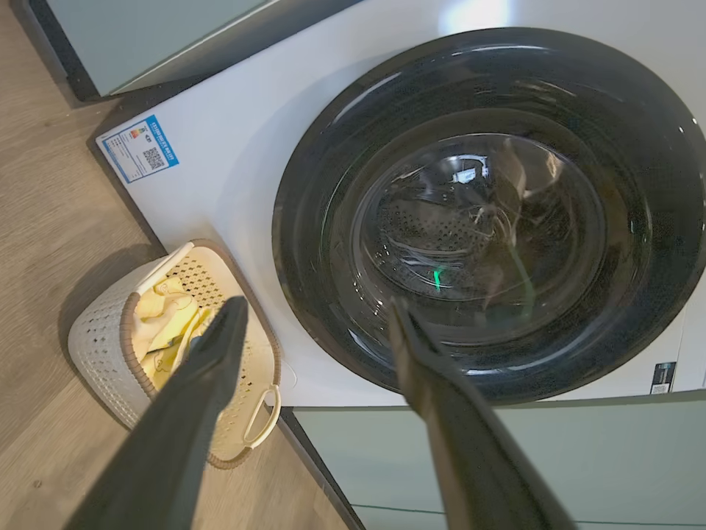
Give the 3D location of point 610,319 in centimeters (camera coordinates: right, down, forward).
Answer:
(30.8, 6.5, 45.7)

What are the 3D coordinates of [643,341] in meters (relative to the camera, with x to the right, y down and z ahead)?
(0.341, 0.091, 0.449)

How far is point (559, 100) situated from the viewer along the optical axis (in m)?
0.343

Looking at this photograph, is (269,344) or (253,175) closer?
(253,175)

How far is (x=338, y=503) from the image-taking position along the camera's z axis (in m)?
1.035

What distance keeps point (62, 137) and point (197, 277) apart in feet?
0.923

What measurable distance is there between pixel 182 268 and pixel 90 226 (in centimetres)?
14.3

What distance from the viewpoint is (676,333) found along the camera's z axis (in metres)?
0.479

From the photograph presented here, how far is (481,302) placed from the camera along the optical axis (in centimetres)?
51.8

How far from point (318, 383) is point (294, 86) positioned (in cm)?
51.8

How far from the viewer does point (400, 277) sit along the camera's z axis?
1.717 feet

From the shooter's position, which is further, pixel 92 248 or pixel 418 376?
pixel 92 248

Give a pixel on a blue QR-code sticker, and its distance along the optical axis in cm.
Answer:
(139,147), 47.7 cm

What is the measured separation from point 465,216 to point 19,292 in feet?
1.798

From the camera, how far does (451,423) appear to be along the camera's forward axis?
0.069m

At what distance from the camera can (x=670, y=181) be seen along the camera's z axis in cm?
36.4

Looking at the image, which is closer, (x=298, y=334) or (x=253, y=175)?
(x=253, y=175)

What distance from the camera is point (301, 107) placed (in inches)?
15.92
